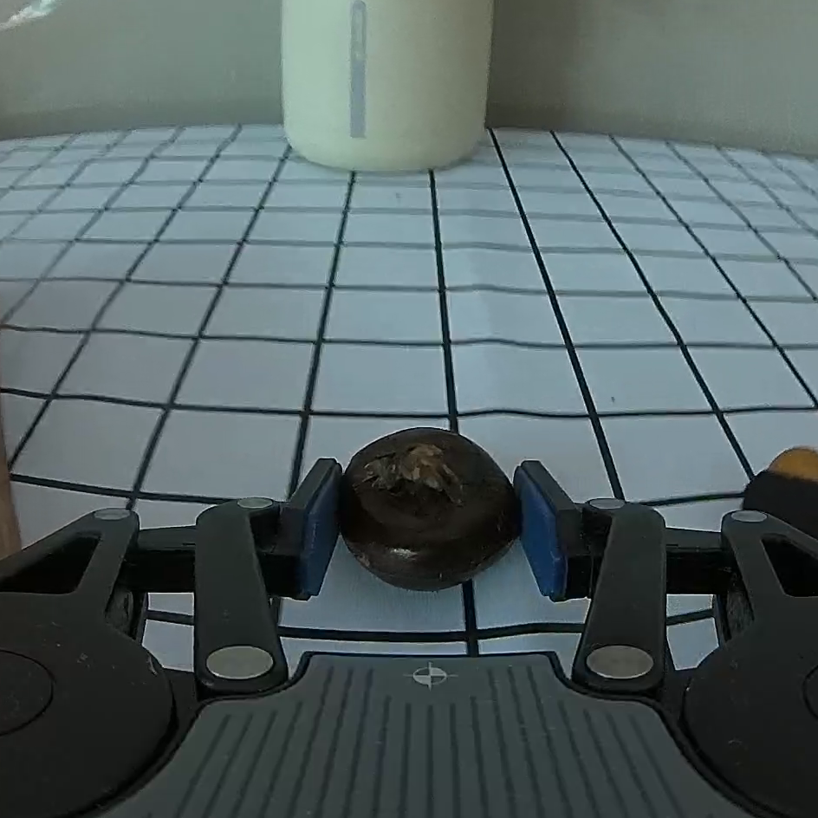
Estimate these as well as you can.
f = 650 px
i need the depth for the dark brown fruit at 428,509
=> 5.0 inches.
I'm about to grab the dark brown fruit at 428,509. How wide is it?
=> 1.4 inches.
